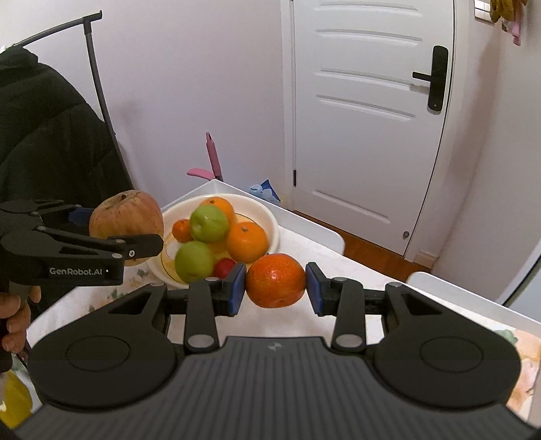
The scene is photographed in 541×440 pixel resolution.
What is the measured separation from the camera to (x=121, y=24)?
1.690ft

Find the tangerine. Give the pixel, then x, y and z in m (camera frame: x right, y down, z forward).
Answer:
(275, 280), at (0.001, 0.036, 0.124)

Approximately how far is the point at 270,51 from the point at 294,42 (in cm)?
13.8

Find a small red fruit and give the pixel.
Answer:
(224,267)

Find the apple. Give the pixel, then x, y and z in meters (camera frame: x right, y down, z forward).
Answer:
(126, 218), at (-0.115, 0.008, 0.174)

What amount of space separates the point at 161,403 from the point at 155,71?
91.0cm

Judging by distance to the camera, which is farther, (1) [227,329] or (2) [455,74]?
(2) [455,74]

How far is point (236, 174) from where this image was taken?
48.11 inches

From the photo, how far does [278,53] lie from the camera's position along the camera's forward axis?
111.6 cm

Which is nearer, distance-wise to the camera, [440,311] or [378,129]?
[440,311]

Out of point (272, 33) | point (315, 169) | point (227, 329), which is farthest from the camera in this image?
point (315, 169)

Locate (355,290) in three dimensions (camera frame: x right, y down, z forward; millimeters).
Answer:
(30, 31, 87)

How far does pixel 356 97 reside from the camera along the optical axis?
1050mm

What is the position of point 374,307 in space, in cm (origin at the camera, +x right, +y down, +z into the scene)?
(3.9, 3.9, 8.8)

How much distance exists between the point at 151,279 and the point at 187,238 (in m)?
0.09

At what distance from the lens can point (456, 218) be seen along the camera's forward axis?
0.99 metres

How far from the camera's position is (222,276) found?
0.998ft

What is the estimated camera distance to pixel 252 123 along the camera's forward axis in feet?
3.87

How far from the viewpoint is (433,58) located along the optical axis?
71.5 cm

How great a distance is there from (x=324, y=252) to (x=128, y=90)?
2.480 feet
